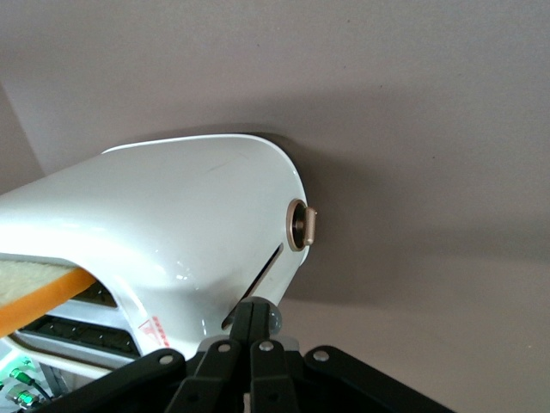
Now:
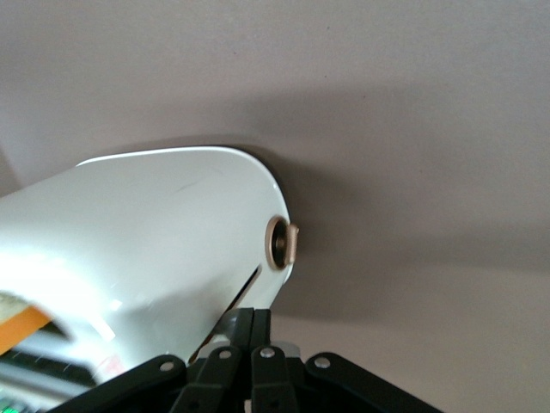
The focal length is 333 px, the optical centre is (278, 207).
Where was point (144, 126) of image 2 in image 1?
[168, 115]
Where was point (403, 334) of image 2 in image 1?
[412, 315]
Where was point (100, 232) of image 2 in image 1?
[141, 206]
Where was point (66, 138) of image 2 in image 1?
[91, 127]
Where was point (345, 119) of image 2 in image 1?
[361, 108]
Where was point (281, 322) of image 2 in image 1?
[296, 304]
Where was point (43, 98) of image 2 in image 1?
[71, 88]
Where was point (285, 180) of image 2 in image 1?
[303, 166]
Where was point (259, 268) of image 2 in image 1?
[280, 248]
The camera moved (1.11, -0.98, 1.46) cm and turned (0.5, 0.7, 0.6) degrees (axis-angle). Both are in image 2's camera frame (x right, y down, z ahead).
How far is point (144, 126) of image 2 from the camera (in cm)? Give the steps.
In image 1: (168, 115)
Lens distortion: small
Corrected for the turn = (168, 115) rotated by (-0.5, -0.7, -0.6) degrees = (163, 119)
Parallax in x = 163 - 144 = 19 px
Pixels from centre = 163 - 278 = -115 px
Depth = (focal length * move right - pixels from centre * move ahead) / parallax = (333 * 1.11 - (-115) * 1.46) / 19 = (369.63 - (-167.9)) / 19 = 537.53 / 19 = 28.3 cm
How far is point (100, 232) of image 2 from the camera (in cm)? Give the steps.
In image 1: (141, 206)
Lens distortion: small
Corrected for the turn = (141, 206) rotated by (-0.5, -0.7, -0.6) degrees = (136, 210)
Parallax in x = 136 - 100 = 36 px
Pixels from centre = 136 - 278 = -142 px
Depth = (focal length * move right - pixels from centre * move ahead) / parallax = (333 * 1.11 - (-142) * 1.46) / 36 = (369.63 - (-207.32)) / 36 = 576.95 / 36 = 16.0 cm
